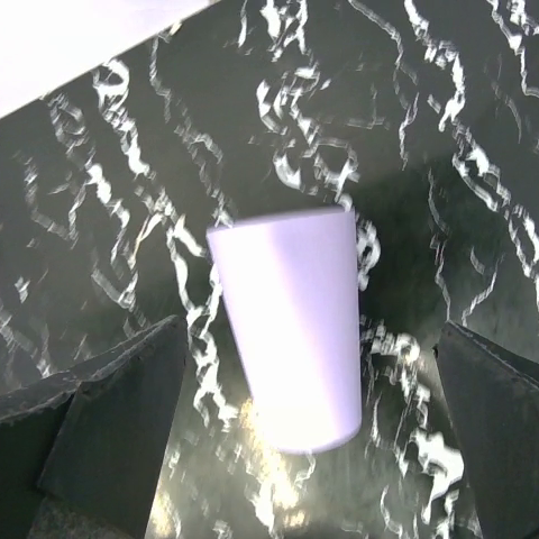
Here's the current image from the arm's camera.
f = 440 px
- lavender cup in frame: true
